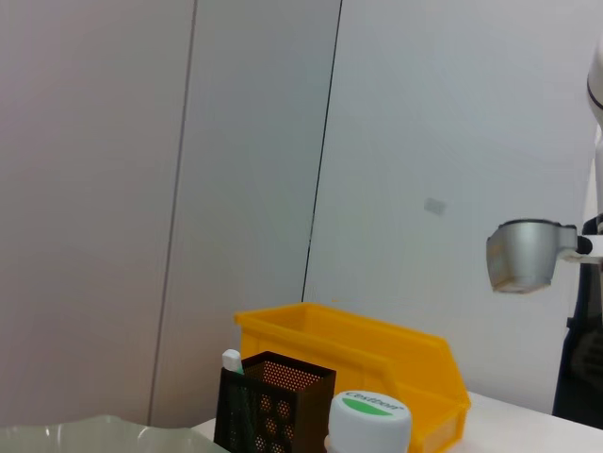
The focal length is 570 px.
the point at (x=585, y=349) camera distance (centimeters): 196.4
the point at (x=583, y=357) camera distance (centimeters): 196.2
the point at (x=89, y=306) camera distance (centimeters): 50.0
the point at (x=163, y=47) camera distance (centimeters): 53.6
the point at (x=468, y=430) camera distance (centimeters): 68.1
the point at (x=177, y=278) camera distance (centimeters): 60.7
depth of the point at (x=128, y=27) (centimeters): 49.2
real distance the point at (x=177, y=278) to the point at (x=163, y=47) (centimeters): 23.2
